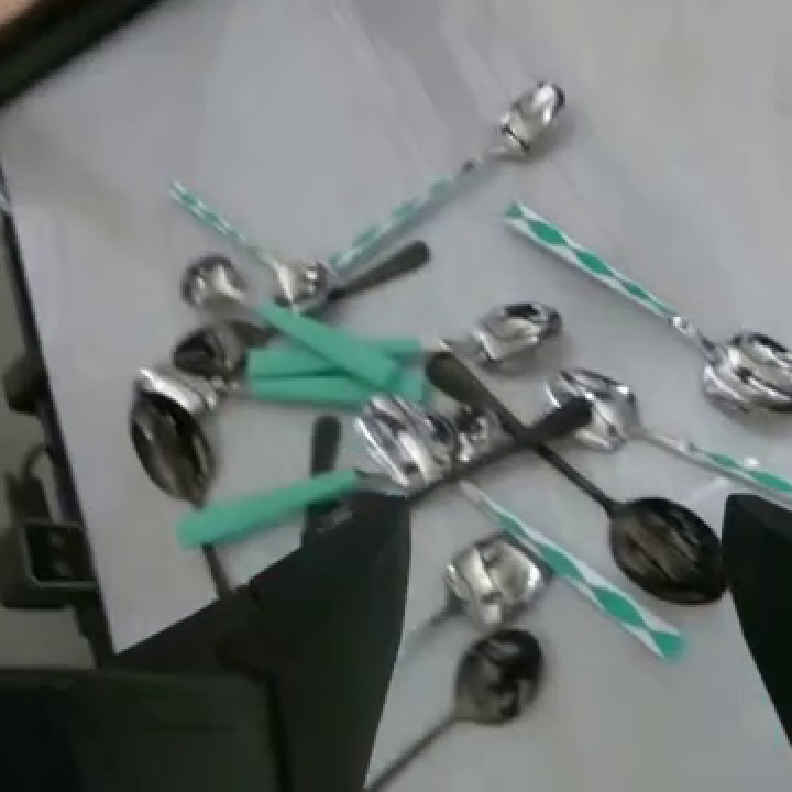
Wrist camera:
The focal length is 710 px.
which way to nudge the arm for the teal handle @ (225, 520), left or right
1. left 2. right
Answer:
1
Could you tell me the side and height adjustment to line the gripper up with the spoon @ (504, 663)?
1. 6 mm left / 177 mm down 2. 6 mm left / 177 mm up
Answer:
1
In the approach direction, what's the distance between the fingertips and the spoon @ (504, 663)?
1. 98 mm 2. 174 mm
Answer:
2
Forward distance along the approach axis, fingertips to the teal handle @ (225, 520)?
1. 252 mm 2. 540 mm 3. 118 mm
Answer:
1
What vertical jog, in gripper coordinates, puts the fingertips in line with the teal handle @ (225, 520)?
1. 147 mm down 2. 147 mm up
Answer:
1
